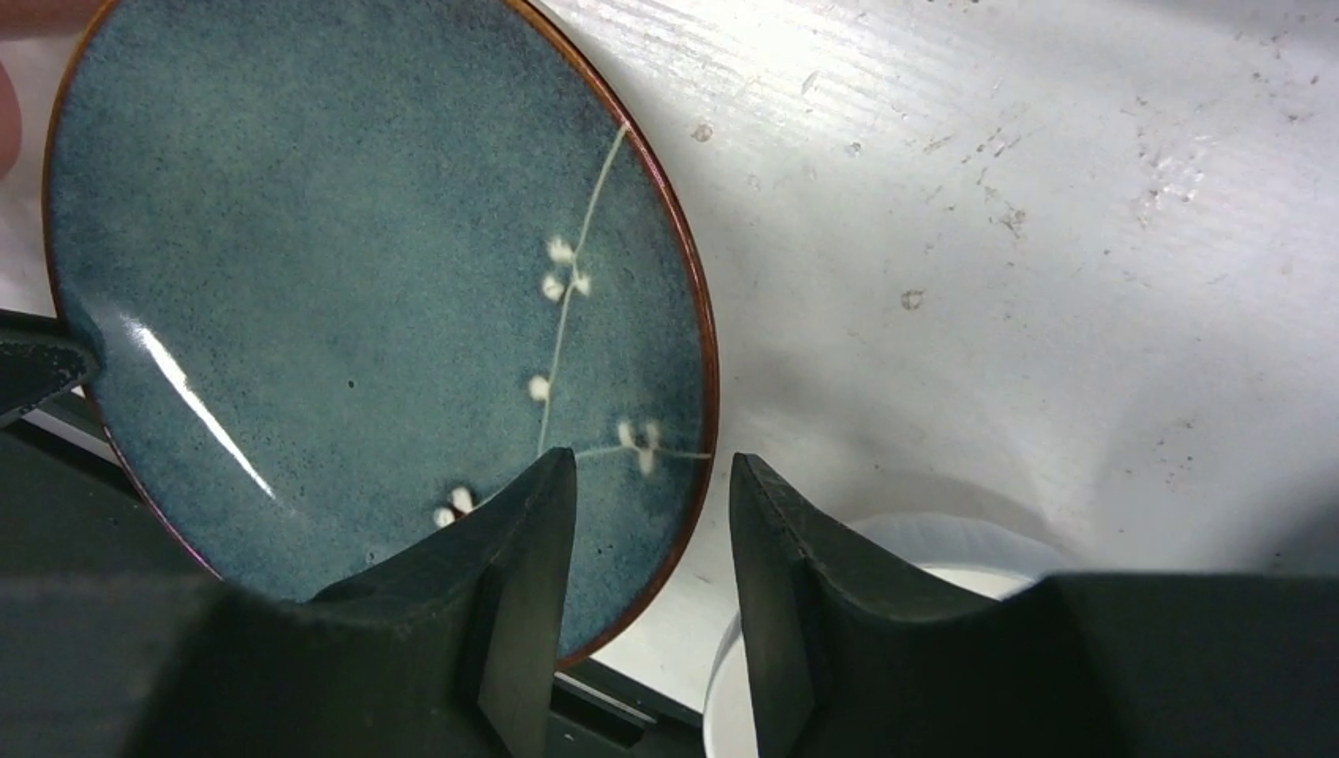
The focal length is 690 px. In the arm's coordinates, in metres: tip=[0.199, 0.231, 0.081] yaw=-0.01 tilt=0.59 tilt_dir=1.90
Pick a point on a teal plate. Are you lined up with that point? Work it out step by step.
Teal plate: pixel (378, 285)
Going straight down, the gripper lands at: (689, 391)
Gap right in the picture ≈ -0.099 m
Gap up in the picture ≈ 0.025 m
Picture right, in the arm's axes = (cos(yaw), sin(yaw)) = (cos(-0.01), sin(-0.01)) = (1.000, -0.010)
Picture up, in the arm's axes = (-sin(yaw), cos(yaw)) = (0.010, 1.000)
Move = gap right * picture right + gap up * picture up = -0.099 * (1.000, -0.010) + 0.025 * (0.010, 1.000) = (-0.099, 0.026) m
Goal = tip + move = (0.199, 0.231) + (-0.099, 0.026) = (0.100, 0.257) m
Distance to move = sqrt((-0.099)^2 + 0.026^2) = 0.102 m
Lined up (within 0.02 m)? 0.102 >= 0.02, so no
